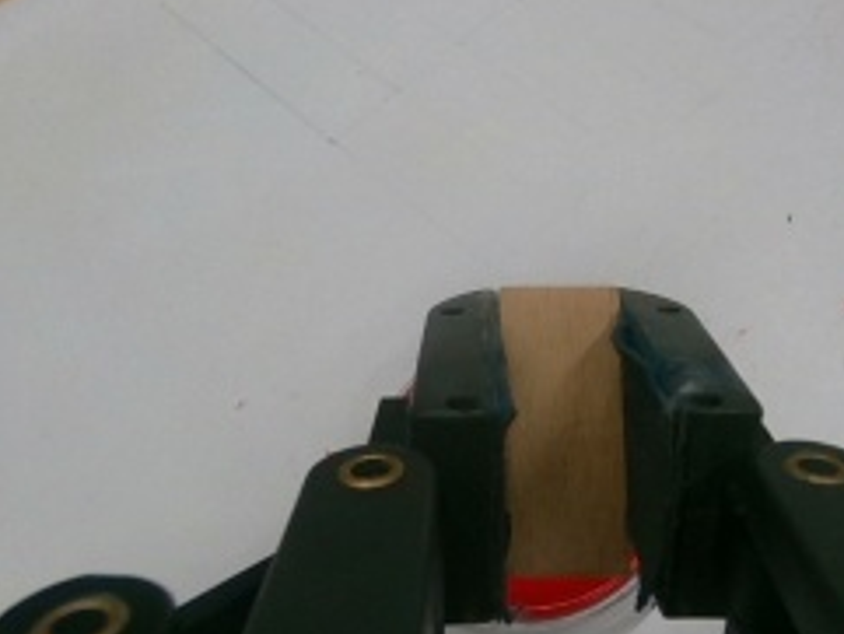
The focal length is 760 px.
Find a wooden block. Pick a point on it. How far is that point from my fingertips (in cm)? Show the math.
Where the fingertips would meet: pixel (548, 373), depth ≈ 10.8 cm
Wooden block: pixel (562, 443), depth ≈ 10.1 cm
Ahead = object depth - fingertip depth = 10.1 - 10.8 = -0.7 cm
Right of the fingertips ≈ 0.1 cm
Down from the fingertips ≈ 0.9 cm
Total distance = √(ahead² + right² + down²) = √((-0.7)² + 0.1² + 0.9²) = 1.1 cm
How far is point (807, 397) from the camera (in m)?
0.211
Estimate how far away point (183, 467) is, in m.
0.214
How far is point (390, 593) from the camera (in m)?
0.062
